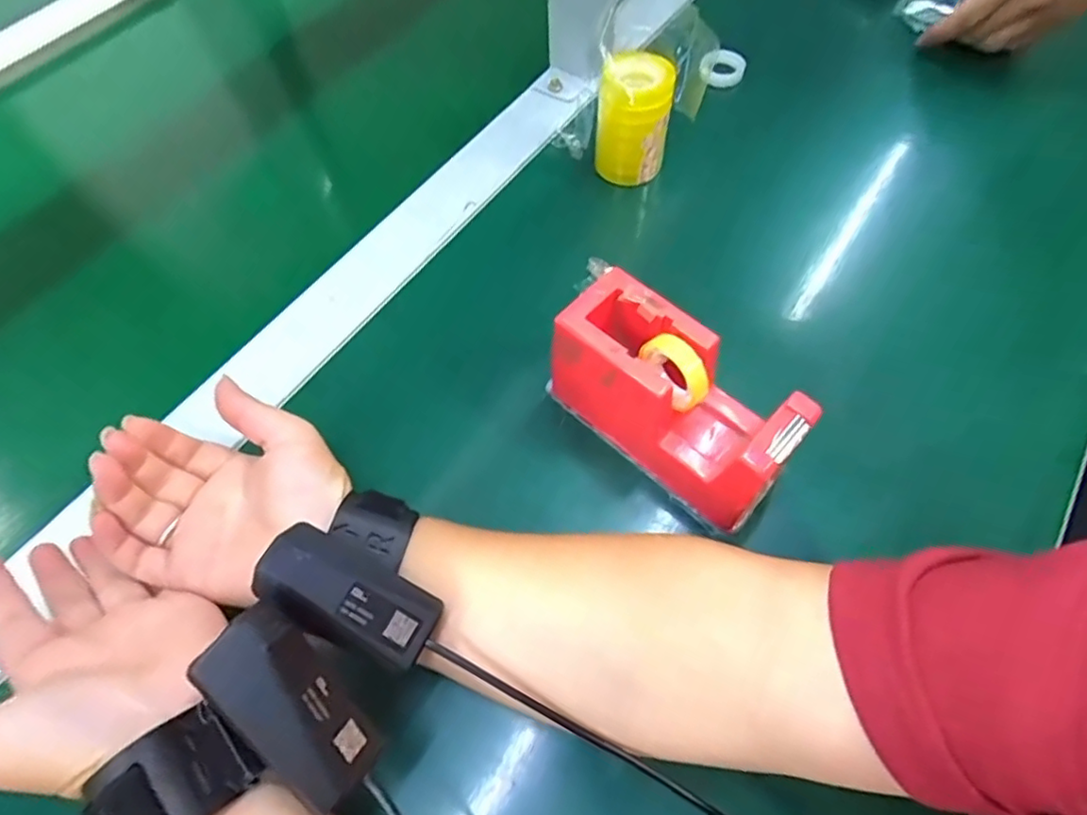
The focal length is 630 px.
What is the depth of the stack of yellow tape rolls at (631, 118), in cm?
44.0
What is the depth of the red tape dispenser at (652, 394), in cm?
32.8
